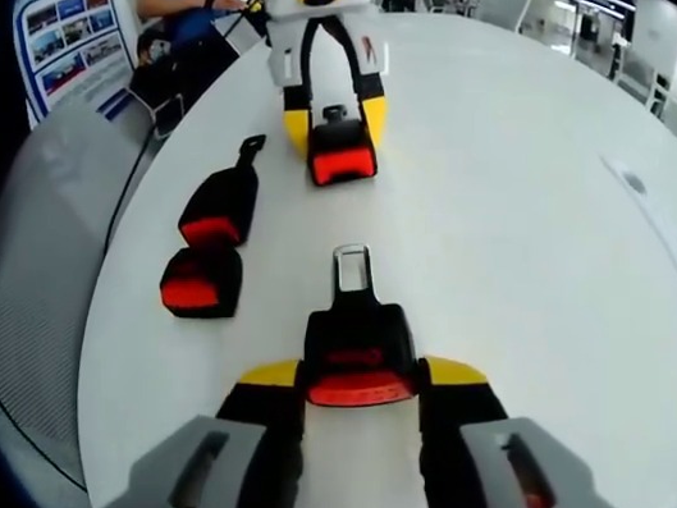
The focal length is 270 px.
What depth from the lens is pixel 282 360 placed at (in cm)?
13.9

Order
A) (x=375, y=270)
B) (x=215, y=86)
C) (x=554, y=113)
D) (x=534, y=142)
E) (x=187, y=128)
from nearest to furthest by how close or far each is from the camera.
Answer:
1. (x=375, y=270)
2. (x=534, y=142)
3. (x=554, y=113)
4. (x=187, y=128)
5. (x=215, y=86)

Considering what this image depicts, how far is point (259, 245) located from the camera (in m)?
0.187

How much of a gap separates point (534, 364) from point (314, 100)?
36.7 centimetres

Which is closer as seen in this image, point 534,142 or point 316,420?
point 316,420

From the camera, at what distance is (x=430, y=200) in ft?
0.611

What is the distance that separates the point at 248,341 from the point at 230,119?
32.5cm

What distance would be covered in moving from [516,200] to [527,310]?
3.63 inches

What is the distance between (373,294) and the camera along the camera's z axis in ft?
0.434

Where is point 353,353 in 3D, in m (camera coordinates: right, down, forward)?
(0.006, 0.041, 0.106)

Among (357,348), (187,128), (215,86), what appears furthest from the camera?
(215,86)

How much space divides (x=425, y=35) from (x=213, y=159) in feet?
2.304

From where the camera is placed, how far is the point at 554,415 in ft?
0.293

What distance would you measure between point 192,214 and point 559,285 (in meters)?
0.253

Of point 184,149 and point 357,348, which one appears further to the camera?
point 184,149

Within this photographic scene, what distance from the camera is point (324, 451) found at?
0.107 m

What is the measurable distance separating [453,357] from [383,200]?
12.0cm

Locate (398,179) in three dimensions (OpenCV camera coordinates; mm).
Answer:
(47, -58, 203)

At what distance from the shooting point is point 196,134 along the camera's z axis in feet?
1.087

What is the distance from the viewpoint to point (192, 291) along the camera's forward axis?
139 mm

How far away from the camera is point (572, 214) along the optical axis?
0.512 feet

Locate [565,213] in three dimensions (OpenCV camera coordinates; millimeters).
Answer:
(181, -31, 158)

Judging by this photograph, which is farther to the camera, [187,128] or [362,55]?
[187,128]
